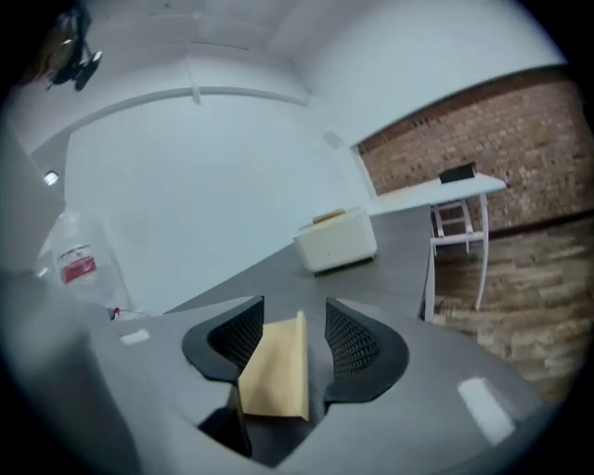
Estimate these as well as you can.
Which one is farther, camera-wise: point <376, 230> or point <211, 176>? point <211, 176>
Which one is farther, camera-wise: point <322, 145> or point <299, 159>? point <322, 145>
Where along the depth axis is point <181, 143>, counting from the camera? approximately 58.8 centimeters
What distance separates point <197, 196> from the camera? approximately 63.9 centimeters
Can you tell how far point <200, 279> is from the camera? approximately 60.9 centimeters
